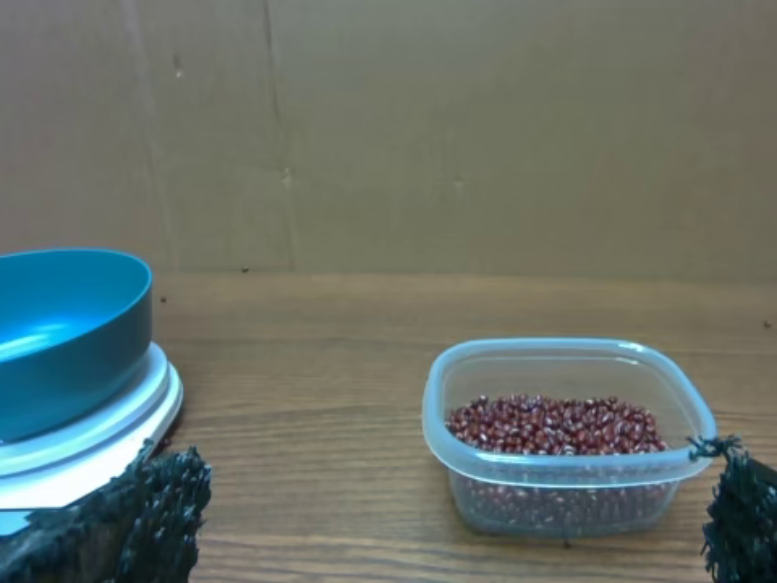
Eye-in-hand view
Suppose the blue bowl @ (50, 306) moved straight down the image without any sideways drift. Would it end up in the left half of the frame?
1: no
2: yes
2
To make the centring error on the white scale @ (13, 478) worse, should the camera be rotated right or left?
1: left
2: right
2
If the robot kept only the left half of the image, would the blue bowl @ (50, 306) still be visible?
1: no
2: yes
2
